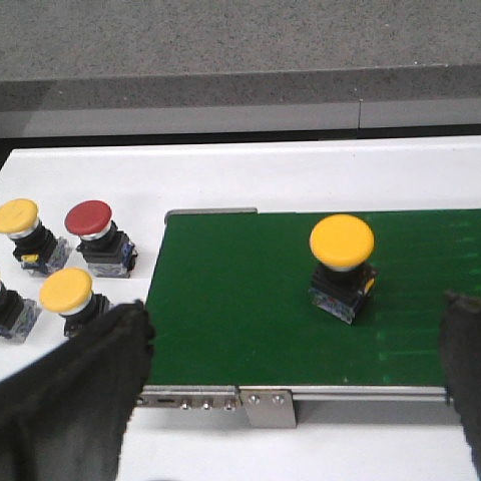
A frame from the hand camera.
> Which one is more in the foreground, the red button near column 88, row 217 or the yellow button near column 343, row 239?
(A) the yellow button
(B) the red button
(A)
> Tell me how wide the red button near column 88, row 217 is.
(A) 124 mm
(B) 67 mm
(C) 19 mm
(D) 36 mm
(D)
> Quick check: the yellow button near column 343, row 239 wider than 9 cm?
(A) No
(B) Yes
(A)
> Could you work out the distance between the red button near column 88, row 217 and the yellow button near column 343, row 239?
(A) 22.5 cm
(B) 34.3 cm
(A)
